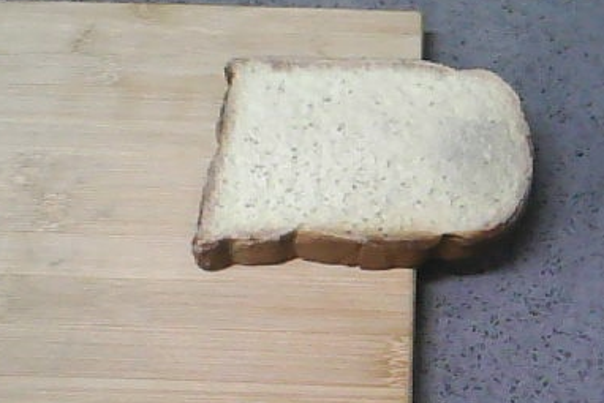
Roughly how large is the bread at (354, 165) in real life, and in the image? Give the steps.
Actual size: about 13.6 cm
Opposite edges: (211, 165), (530, 165)
Size in the image = 530 - 211 = 319 px
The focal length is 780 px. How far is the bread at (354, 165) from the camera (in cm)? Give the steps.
Distance from the camera = focal length * actual size / size in the image = 780 * 13.6 / 319 = 33.3 cm
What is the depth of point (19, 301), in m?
0.318
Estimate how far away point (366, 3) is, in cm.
44.3
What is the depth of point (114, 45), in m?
0.400
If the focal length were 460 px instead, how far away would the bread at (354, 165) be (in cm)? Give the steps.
Distance from the camera = focal length * actual size / size in the image = 460 * 13.6 / 319 = 19.6 cm
